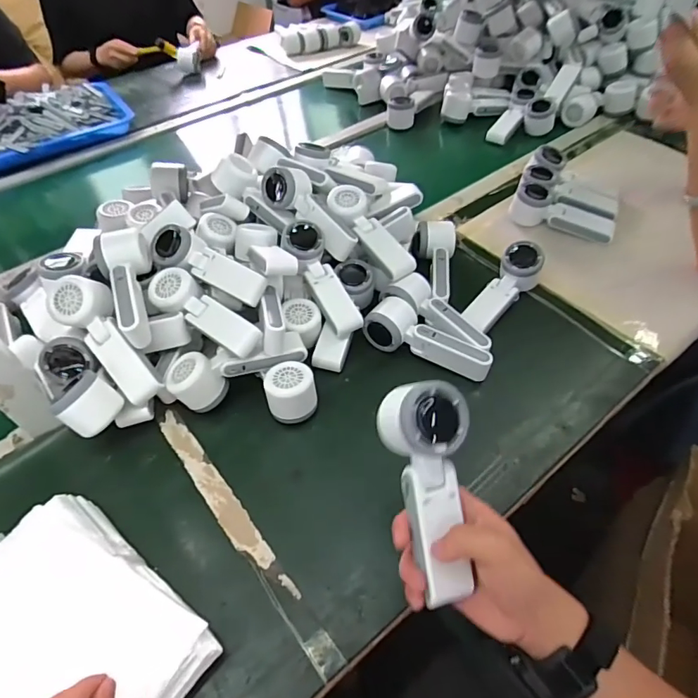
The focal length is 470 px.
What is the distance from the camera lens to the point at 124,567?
432mm

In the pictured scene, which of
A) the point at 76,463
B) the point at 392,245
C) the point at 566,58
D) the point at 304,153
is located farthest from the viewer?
the point at 566,58

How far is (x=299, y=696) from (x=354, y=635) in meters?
0.065

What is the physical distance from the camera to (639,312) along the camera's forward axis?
688 mm

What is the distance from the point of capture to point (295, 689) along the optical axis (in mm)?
403

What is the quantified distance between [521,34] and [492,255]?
0.621 meters

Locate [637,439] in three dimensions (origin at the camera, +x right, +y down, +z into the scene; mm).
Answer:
(605, 189, 987)

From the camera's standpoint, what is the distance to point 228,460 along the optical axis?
0.545 metres

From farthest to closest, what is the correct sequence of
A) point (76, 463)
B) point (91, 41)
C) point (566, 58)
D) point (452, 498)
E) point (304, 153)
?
point (91, 41), point (566, 58), point (304, 153), point (76, 463), point (452, 498)

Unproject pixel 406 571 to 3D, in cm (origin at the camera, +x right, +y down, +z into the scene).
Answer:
(4.4, 17.2, 36.3)

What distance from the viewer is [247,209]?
673 millimetres

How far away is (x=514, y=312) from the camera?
0.755 metres

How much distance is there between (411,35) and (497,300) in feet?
2.832

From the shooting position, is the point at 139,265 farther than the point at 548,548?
No

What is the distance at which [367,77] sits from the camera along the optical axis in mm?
1124

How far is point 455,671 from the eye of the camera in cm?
52.1

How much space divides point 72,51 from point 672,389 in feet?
6.166

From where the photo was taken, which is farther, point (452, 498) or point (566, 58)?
point (566, 58)

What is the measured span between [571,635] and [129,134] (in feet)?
4.062

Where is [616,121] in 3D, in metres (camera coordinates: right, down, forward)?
(0.553, -0.472, 0.977)

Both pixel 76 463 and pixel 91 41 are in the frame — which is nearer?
pixel 76 463

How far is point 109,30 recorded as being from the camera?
149.0 centimetres

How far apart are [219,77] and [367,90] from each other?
49.3 cm
